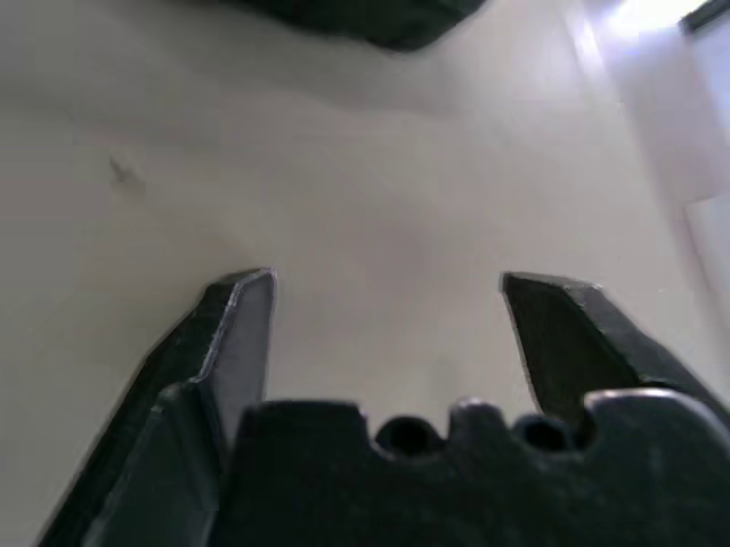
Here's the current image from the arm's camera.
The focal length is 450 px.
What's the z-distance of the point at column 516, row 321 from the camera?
Looks like 10.5 cm.
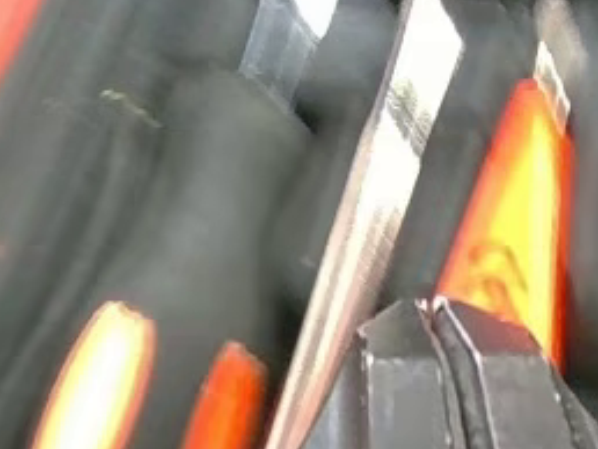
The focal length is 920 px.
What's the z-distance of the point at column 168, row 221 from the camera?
Looks like 12.1 cm.
